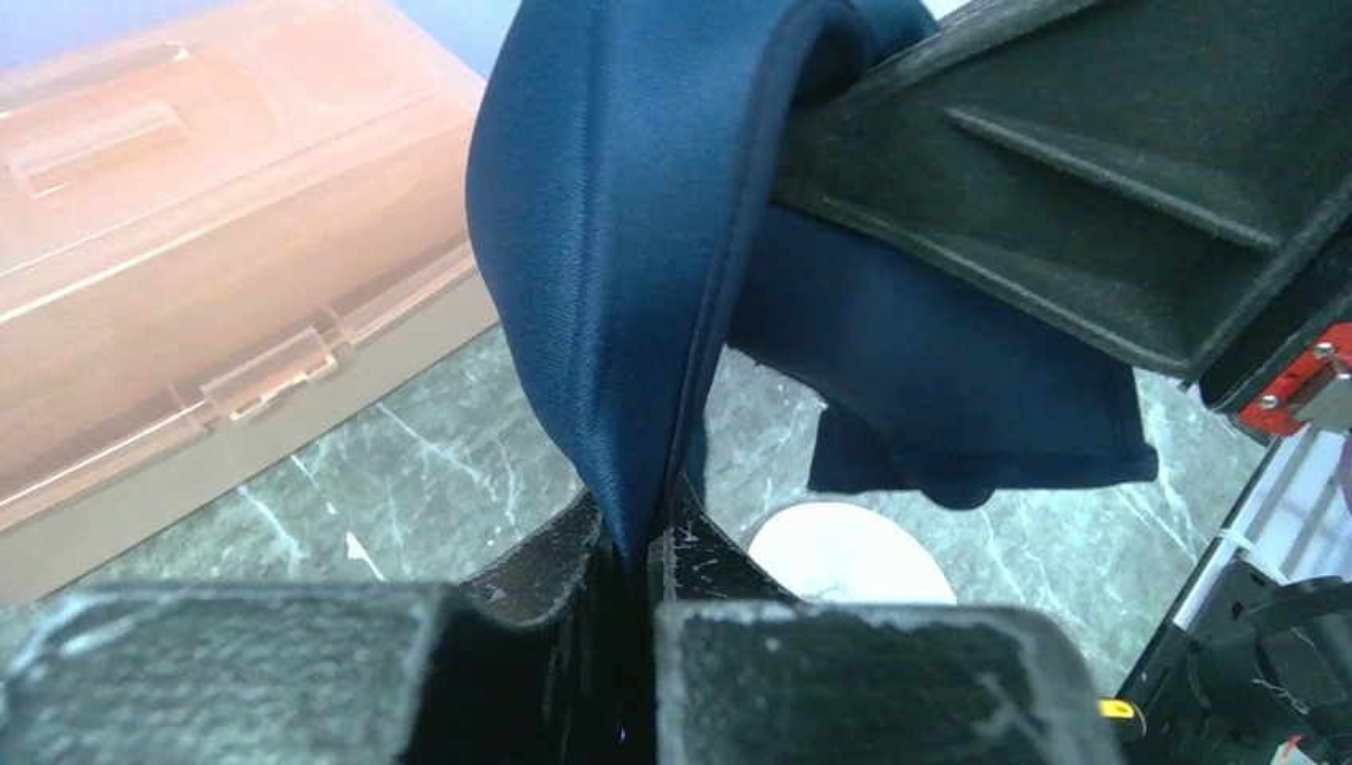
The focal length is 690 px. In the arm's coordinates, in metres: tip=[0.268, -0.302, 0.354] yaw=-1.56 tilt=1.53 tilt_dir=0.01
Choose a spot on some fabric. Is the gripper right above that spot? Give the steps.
Fabric: at (644, 88)
Where the gripper would land: (646, 467)
Offset right in the image ≈ -0.006 m
Offset up in the image ≈ 0.020 m
Image right, in the arm's axes = (cos(yaw), sin(yaw)) = (cos(-1.56), sin(-1.56)) = (0.011, -1.000)
Image up, in the arm's axes = (-sin(yaw), cos(yaw)) = (1.000, 0.011)
Move = offset right × image right + offset up × image up = -0.006 × (0.011, -1.000) + 0.020 × (1.000, 0.011) = (0.020, 0.006) m
Goal = tip + move = (0.268, -0.302) + (0.020, 0.006) = (0.288, -0.296) m
Length of the move = √(0.020² + 0.006²) = 0.021 m
Lined up (within 0.02 m)? 0.021 ≥ 0.02, so no
